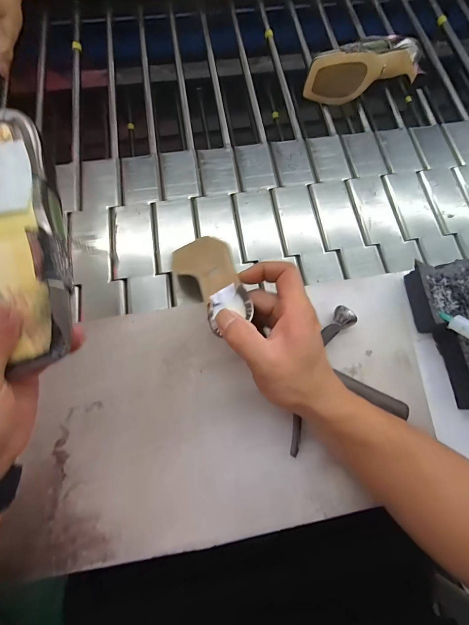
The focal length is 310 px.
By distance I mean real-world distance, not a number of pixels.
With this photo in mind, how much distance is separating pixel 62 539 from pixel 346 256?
0.485 m

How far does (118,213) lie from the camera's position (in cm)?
48.7

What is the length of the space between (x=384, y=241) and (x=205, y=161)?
1.042ft

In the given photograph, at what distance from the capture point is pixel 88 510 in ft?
1.013

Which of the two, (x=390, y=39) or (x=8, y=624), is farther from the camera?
(x=8, y=624)

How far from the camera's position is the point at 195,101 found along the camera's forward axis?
2.781 feet

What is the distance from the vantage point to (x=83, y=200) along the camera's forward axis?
496mm

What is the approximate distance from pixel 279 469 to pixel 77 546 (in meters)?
0.210

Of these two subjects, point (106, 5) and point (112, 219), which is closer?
point (112, 219)

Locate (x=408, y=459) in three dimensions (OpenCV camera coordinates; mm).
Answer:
(149, 126, 269)

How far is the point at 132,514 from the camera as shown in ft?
1.024

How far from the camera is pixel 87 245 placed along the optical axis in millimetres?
463

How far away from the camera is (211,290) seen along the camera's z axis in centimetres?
32.1

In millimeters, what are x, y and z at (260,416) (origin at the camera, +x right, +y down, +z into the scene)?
(30, 117, 353)

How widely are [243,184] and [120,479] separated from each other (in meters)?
0.447

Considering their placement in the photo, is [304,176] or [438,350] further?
[304,176]

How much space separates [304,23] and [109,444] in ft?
2.813

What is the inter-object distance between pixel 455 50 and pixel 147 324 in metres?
0.827

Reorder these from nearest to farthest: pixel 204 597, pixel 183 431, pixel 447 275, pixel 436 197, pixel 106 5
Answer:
pixel 183 431 → pixel 447 275 → pixel 204 597 → pixel 436 197 → pixel 106 5

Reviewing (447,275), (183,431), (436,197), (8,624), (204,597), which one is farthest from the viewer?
(8,624)

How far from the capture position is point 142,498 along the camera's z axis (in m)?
0.316

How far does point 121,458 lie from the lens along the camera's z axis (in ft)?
1.071

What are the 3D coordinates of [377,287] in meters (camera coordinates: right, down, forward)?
(0.179, -0.031, 0.395)
